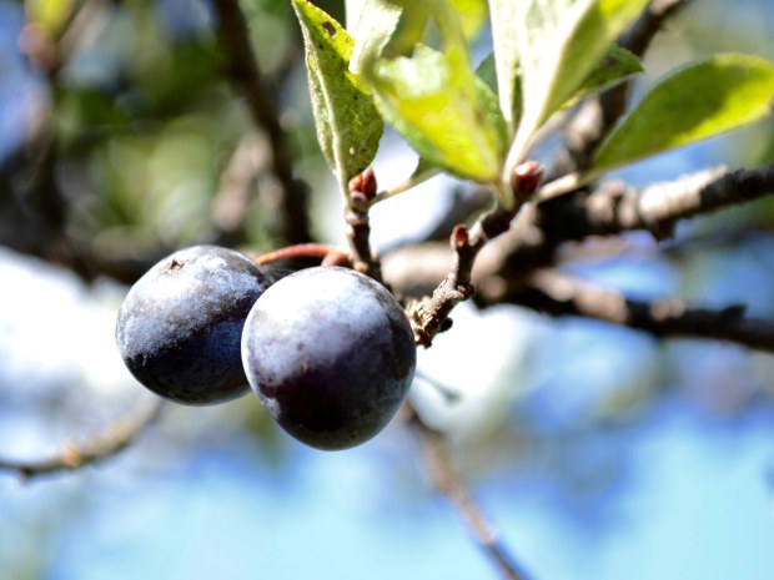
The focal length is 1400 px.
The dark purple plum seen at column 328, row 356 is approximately 0.7 inches in width.
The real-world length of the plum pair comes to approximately 1.2 inches.
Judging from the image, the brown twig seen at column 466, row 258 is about 0.9 inches long.
